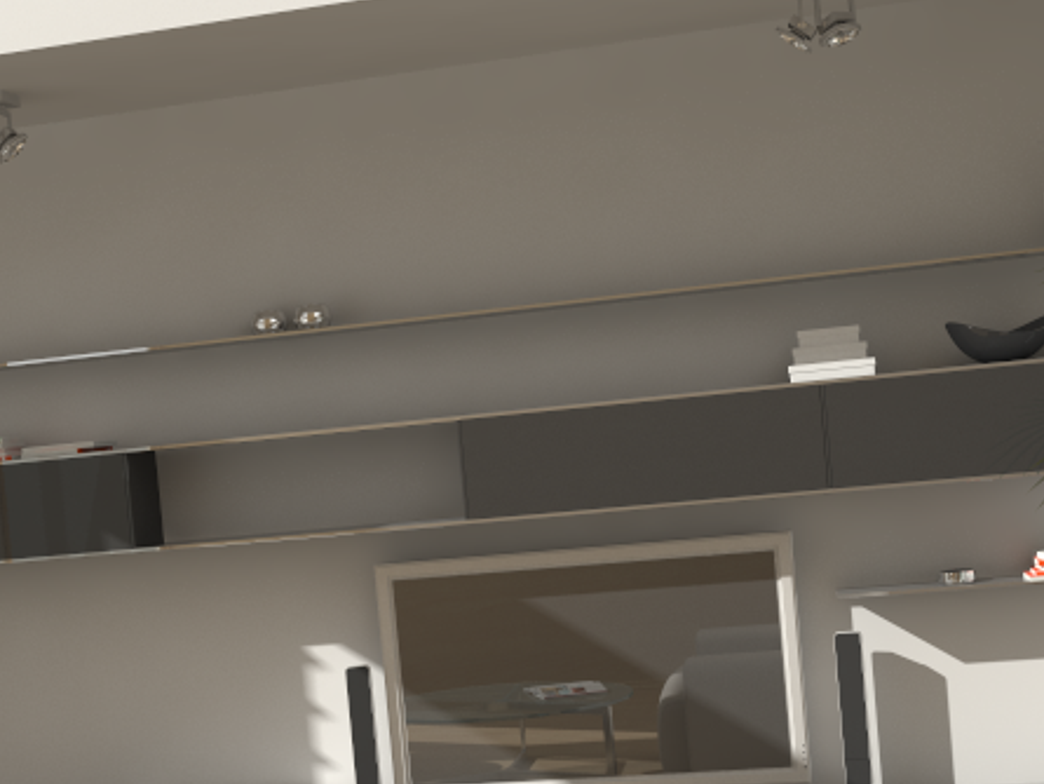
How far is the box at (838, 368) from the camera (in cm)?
586.1
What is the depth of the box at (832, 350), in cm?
586.1
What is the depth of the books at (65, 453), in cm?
642.8
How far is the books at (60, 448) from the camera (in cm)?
642.0
